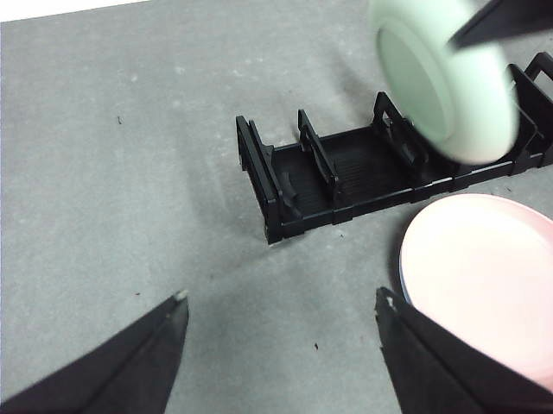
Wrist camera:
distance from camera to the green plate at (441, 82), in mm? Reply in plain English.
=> Roughly 275 mm from the viewpoint.
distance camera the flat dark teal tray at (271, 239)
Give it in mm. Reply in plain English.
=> I can't tell, because I don't see any flat dark teal tray.
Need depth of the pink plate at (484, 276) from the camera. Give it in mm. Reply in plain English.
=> That's 403 mm.
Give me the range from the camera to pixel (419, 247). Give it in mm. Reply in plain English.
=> It's 408 mm away.
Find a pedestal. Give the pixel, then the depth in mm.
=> I can't see the pedestal here.
